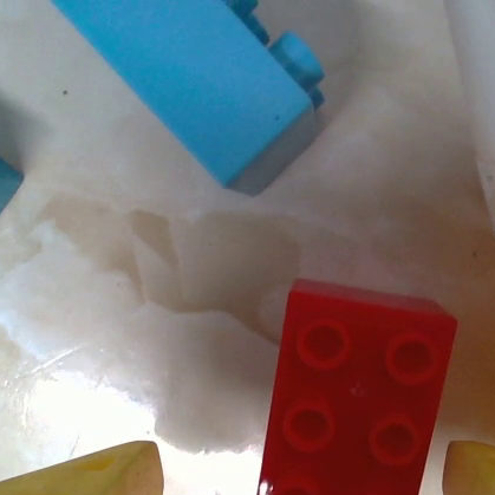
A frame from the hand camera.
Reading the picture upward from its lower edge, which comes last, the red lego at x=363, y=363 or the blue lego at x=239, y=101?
the blue lego
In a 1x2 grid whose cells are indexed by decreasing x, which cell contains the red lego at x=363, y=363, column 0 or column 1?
column 0
